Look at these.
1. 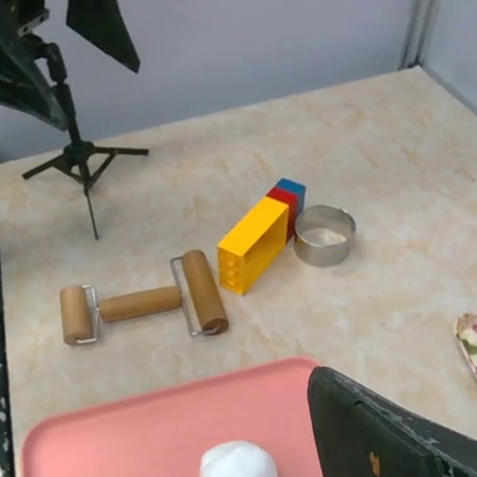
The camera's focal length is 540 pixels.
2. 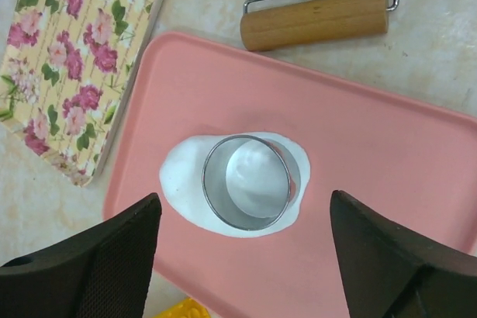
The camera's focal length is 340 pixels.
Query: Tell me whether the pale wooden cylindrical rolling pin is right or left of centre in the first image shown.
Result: left
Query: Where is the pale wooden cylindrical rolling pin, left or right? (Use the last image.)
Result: right
